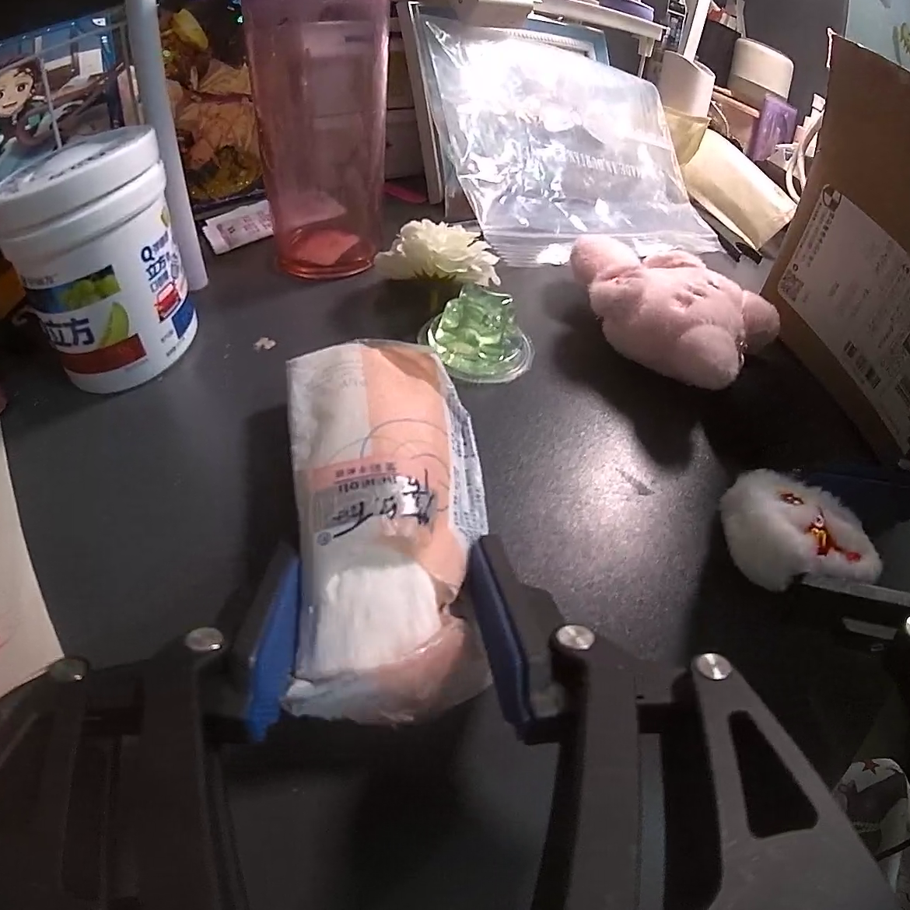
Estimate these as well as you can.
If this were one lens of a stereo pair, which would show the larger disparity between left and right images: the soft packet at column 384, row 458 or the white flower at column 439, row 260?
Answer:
The soft packet
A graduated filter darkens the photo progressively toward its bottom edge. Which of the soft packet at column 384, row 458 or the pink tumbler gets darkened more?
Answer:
The soft packet
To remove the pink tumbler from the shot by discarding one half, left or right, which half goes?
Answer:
Left
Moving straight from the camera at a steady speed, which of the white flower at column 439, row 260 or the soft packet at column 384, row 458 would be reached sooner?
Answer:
The soft packet
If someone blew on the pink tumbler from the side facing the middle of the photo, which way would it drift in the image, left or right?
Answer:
Left
